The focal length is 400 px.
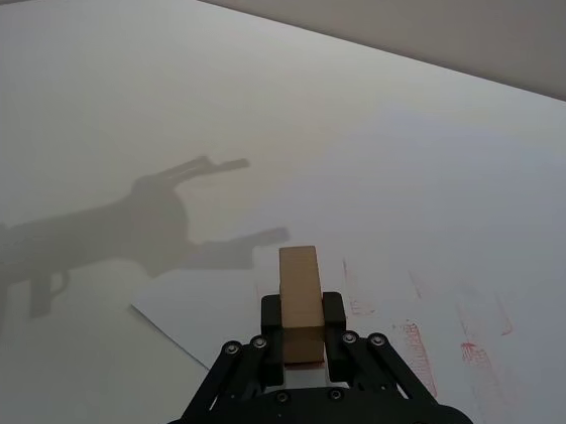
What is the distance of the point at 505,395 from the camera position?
16.9 centimetres

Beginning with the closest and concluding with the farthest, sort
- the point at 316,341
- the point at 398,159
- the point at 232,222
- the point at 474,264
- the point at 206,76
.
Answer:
the point at 316,341, the point at 474,264, the point at 232,222, the point at 398,159, the point at 206,76

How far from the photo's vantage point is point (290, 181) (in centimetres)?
28.2

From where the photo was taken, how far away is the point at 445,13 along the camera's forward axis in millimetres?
427

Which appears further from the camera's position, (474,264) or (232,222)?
(232,222)

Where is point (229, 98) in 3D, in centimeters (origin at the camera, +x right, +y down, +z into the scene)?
(-5.0, -10.8, 37.3)

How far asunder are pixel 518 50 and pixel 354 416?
1.431 feet

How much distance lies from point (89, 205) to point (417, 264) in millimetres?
221

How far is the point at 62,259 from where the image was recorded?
0.808 ft

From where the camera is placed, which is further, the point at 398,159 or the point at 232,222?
the point at 398,159

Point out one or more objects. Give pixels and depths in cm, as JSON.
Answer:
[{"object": "stamp", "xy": [300, 301], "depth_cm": 16.5}]

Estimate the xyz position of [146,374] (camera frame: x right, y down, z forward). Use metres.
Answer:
(-0.065, 0.078, 0.193)

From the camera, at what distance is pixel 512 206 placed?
262 mm

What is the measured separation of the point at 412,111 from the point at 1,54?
47.5 centimetres

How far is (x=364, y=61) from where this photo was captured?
44.6 centimetres

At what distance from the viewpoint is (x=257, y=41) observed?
1.599 feet

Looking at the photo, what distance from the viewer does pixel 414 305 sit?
203mm

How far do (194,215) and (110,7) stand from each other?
0.525 m
